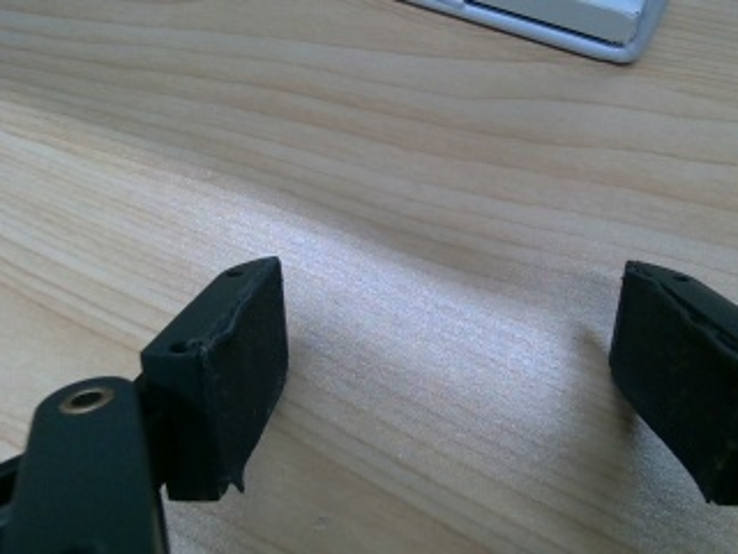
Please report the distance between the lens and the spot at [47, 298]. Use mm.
119 millimetres
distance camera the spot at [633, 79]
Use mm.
141 millimetres
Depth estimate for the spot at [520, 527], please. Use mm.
90 millimetres
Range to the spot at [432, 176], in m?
0.129 metres
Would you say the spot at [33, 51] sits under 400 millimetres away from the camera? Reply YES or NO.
YES
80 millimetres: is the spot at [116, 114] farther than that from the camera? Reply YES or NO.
YES
